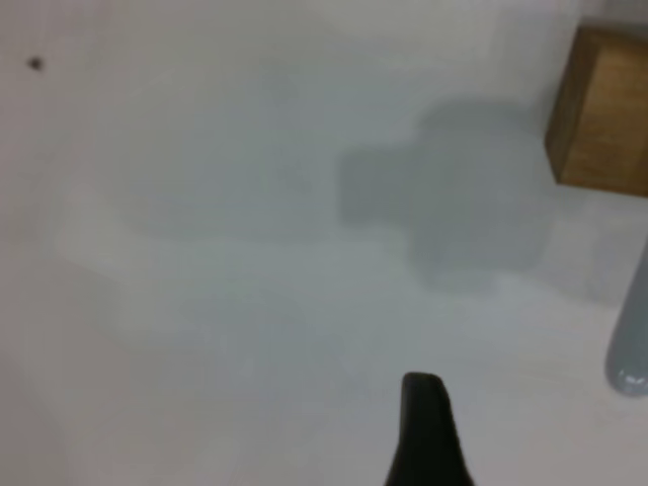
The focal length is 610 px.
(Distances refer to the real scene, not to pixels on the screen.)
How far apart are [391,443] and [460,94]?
0.149 metres

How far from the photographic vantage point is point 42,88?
22.1 cm

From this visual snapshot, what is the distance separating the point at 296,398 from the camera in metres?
0.263

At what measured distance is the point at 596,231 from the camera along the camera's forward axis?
0.204 metres

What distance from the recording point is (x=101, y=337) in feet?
0.882

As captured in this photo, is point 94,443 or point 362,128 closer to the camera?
point 362,128

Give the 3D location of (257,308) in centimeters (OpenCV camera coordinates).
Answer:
(-2.4, 2.4, 24.5)

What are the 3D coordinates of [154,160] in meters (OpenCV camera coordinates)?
(-0.060, -0.032, 0.225)

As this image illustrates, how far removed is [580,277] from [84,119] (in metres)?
0.183

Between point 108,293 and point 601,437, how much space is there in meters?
0.205

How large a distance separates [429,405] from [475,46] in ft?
0.398

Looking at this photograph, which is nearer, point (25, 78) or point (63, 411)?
point (25, 78)

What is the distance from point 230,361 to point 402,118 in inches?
4.98

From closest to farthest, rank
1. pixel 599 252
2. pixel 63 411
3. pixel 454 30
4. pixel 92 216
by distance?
1. pixel 454 30
2. pixel 599 252
3. pixel 92 216
4. pixel 63 411

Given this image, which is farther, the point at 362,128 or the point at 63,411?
the point at 63,411

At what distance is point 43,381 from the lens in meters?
0.288

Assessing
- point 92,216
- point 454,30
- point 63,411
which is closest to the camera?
point 454,30

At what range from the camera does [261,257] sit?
234 millimetres

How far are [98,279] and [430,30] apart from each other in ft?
0.531

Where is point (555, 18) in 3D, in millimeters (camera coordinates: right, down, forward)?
(68, -65, 177)

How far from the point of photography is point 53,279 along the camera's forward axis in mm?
260

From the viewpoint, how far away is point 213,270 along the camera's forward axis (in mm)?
241

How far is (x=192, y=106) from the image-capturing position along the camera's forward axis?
21.3 cm
